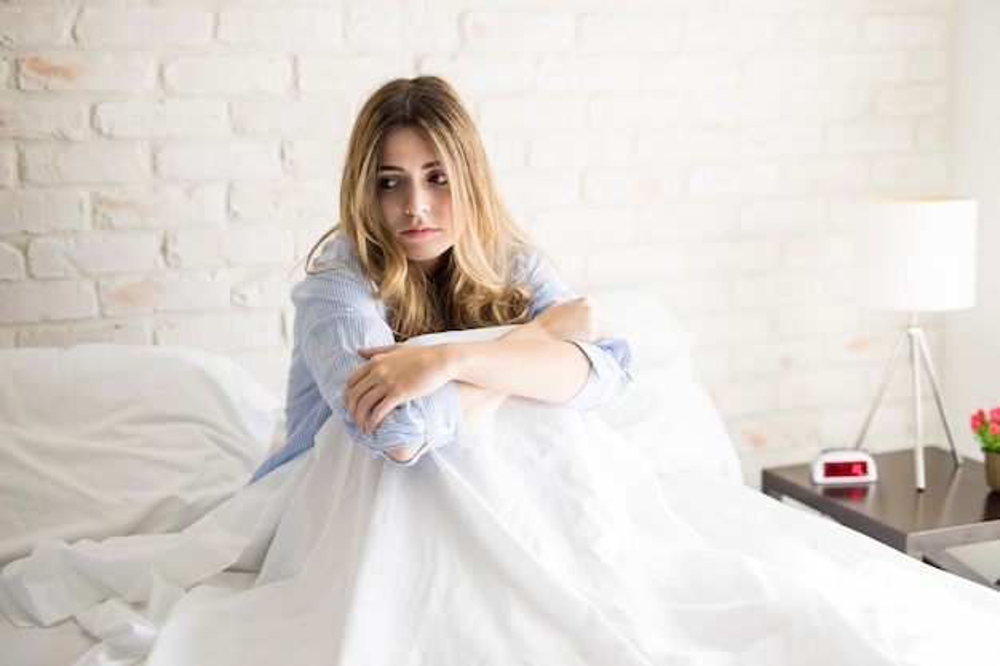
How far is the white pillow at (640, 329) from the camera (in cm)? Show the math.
Opposite edges: (593, 295), (689, 360)
Actual size: about 26.3 cm
Size in pixels = sqrt((689 - 593)^2 + (360 - 295)^2) = 116 px
Focal length: about 1010 px
Distance from the camera = focal length * actual size / size in pixels = 1010 * 26.3 / 116 = 229.0 cm
